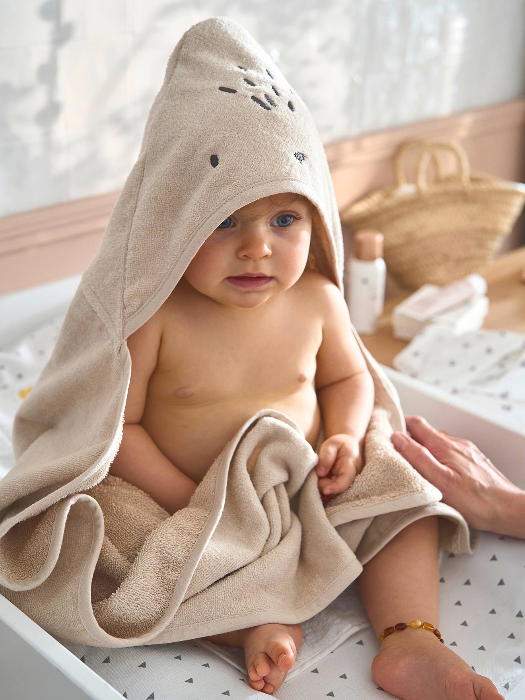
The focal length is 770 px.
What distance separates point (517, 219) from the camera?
240cm

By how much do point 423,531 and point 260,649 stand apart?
250 millimetres

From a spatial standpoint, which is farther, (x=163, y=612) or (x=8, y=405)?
(x=8, y=405)

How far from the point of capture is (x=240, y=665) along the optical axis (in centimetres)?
78

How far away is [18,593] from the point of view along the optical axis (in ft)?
2.52

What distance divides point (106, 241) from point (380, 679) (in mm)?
537

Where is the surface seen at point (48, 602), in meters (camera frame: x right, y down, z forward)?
(-0.21, 0.24, 0.74)

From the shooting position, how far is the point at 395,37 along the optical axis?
5.93 ft

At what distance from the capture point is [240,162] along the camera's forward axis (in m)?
0.77

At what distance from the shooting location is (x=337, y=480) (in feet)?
2.90

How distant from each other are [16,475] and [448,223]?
128 centimetres

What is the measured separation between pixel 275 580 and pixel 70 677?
25 centimetres

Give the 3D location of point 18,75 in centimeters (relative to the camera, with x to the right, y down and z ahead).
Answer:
(-39, -44, 123)

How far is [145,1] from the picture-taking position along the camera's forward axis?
4.43ft

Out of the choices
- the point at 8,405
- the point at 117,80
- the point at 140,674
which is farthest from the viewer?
the point at 117,80

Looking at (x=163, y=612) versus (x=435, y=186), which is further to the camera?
(x=435, y=186)

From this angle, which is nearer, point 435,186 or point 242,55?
point 242,55

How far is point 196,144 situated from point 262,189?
0.28 feet

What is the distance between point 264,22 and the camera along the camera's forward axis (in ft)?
5.06

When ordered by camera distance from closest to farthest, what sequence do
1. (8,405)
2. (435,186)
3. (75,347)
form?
(75,347), (8,405), (435,186)

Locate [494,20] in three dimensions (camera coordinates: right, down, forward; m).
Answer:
(0.62, -0.88, 2.05)

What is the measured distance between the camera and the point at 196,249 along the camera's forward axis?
786mm

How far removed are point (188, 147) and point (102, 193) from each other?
0.68 meters
